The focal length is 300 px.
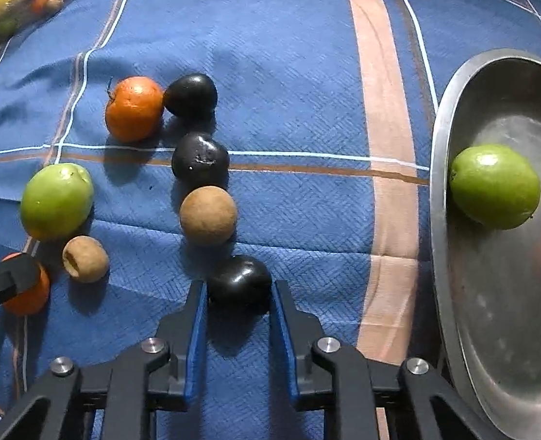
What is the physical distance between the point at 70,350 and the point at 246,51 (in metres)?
0.21

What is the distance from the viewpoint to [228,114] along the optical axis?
0.510 feet

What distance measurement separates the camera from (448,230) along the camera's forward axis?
0.406 feet

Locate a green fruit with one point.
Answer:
(495, 185)

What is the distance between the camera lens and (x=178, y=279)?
5.41 inches

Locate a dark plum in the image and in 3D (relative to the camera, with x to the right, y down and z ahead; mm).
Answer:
[240, 280], at (-12, 24, 118)

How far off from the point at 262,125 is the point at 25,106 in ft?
0.70

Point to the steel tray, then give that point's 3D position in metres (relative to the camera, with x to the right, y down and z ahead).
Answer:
(446,268), at (0.067, 0.018, 0.098)

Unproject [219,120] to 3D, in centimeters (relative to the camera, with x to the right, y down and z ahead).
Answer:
(-2.7, -5.5, 15.5)

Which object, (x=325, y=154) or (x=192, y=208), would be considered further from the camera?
(x=325, y=154)

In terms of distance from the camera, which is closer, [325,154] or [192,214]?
[192,214]

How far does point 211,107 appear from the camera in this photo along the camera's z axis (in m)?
0.15

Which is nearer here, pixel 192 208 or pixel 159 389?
pixel 159 389

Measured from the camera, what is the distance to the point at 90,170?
0.16 metres

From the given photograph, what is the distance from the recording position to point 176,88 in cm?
13.8

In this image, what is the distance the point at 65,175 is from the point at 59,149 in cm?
6.0

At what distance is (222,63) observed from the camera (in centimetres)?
16.2

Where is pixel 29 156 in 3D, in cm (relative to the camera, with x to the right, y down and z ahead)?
(-17.8, -4.7, 16.5)

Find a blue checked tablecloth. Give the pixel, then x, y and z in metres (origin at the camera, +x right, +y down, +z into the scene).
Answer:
(286,40), at (0.013, -0.111, 0.161)

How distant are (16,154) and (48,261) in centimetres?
10.4

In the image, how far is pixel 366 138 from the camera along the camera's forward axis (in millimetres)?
144
